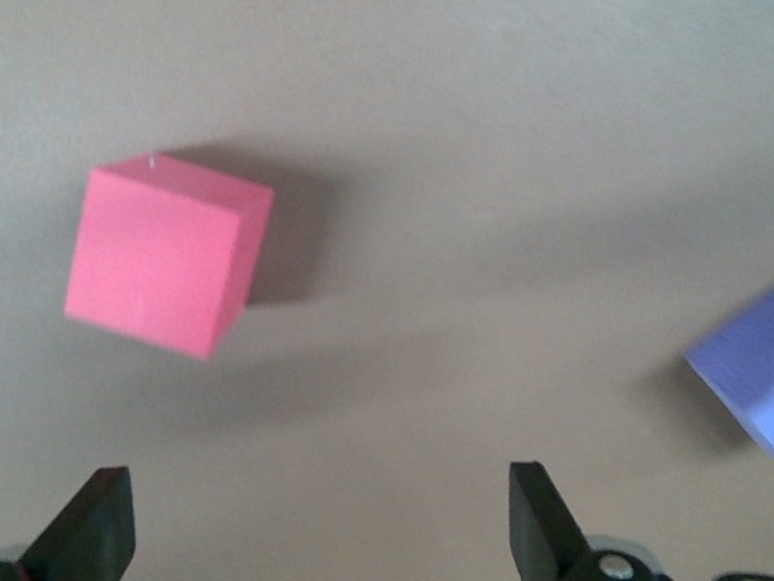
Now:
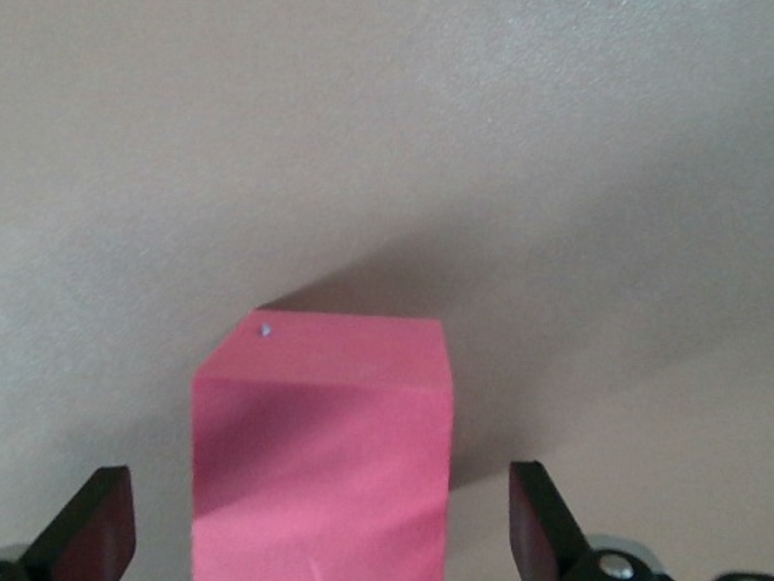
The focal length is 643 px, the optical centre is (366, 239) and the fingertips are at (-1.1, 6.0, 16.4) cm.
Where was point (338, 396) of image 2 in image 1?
[181, 205]
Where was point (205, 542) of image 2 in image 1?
[78, 271]
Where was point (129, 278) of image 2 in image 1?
[73, 109]
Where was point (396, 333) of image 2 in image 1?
[239, 188]
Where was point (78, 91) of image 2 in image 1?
out of view
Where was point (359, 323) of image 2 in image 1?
[218, 175]
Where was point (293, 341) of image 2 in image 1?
[168, 173]
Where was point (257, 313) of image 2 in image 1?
[152, 154]
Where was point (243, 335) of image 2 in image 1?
[136, 162]
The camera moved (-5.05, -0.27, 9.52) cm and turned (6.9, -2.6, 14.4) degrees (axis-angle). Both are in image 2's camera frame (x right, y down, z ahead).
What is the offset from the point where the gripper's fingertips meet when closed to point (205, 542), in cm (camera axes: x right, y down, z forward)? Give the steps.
Match in image 1: (78, 271)
Lens distortion: small
With the camera's turn undone = (78, 271) rotated by (-6.9, 2.6, -14.4) degrees = (133, 415)
Disparity in y = 415 - 542 = -127 px
Pixels from centre = 415 - 239 = 176 px
Depth = (focal length × move down - pixels from centre × move ahead) / disparity = (643 × (-0.27) - 176 × 9.52) / (-127) = (-173.61 - 1675.52) / (-127) = -1849.13 / (-127) = 14.6 cm
Right of the camera = (x - centre x) × depth / focal length = (205 - 366) × 14.6 / 643 = -3.7 cm
Down from the camera = (y - centre y) × depth / focal length = (542 - 239) × 14.6 / 643 = 6.9 cm
From the fingertips = (right, down, depth) - fingertips = (-3.7, 6.9, 14.6) - (-1.1, 6.0, 16.4) = (-2.6, 0.9, -1.8) cm
Between the fingers? maybe
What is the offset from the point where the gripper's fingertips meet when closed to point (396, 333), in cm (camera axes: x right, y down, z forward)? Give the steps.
Match in image 1: (239, 188)
Lens distortion: small
With the camera's turn undone = (239, 188) rotated by (-6.9, 2.6, -14.4) degrees = (270, 294)
Disparity in x = 270 - 396 = -126 px
Pixels from centre = 270 - 366 = -96 px
Depth = (focal length × move right - pixels from centre × move ahead) / disparity = (643 × (-5.05) - (-96) × 9.52) / (-126) = (-3247.15 - (-913.92)) / (-126) = -2333.23 / (-126) = 18.5 cm
Right of the camera = (x - centre x) × depth / focal length = (396 - 366) × 18.5 / 643 = 0.9 cm
Down from the camera = (y - centre y) × depth / focal length = (333 - 239) × 18.5 / 643 = 2.7 cm
From the fingertips = (right, down, depth) - fingertips = (0.9, 2.7, 18.5) - (-1.1, 6.0, 16.4) = (2.0, -3.3, 2.1) cm
Between the fingers? no
